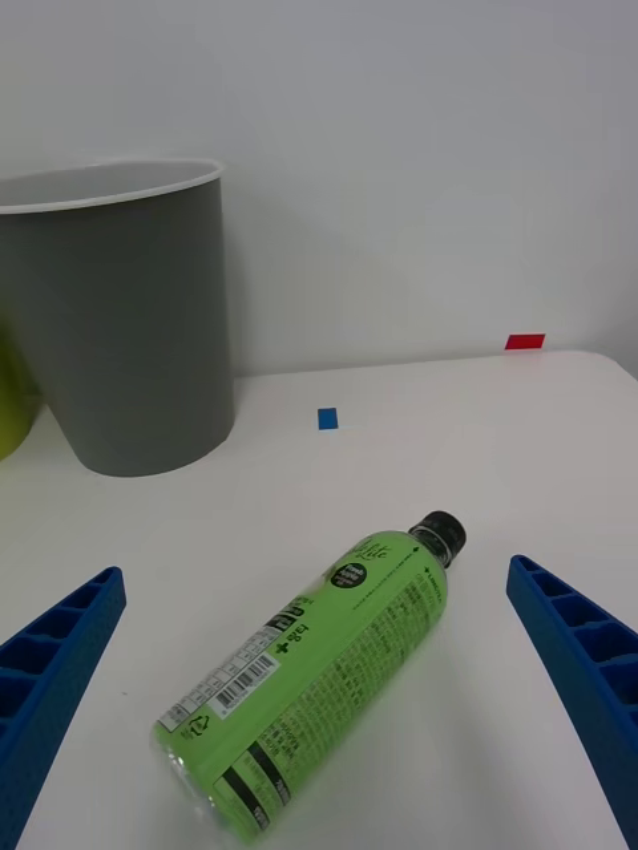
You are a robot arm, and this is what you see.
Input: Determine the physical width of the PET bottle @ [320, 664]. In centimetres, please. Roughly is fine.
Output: 6cm.
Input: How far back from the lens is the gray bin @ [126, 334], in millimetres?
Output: 378mm.
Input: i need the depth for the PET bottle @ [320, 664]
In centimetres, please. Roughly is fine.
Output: 24cm.
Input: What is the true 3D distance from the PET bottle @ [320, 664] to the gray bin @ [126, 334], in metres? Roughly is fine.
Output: 0.26m.
